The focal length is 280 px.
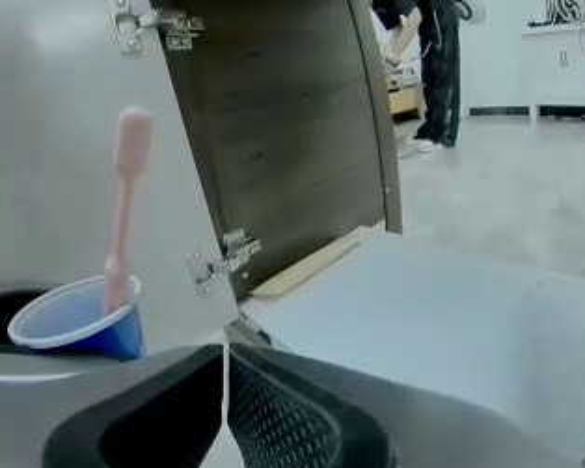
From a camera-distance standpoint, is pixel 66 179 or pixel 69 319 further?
pixel 66 179

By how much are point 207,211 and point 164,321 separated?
5.43 inches

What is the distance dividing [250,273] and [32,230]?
10.71 inches

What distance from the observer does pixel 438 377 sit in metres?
0.246

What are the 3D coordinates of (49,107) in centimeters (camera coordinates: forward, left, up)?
(17.5, 21.2, 11.3)

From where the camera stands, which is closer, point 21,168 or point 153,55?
point 21,168

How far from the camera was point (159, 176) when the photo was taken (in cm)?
25.8

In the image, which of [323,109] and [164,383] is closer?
[164,383]

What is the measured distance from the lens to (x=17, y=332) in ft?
0.305

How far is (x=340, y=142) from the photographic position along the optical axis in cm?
46.5

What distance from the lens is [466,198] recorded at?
1.095 m

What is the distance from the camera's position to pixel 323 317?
341 millimetres

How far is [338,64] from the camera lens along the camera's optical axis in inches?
17.07

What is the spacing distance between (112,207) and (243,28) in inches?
11.01

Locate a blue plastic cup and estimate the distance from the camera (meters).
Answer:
[77, 317], 0.138 meters

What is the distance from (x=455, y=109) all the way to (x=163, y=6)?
6.605 feet

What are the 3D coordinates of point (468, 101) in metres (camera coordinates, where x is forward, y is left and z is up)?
(2.919, -2.083, 1.440)

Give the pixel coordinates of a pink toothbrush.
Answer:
(122, 200)

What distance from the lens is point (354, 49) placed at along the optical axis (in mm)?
456
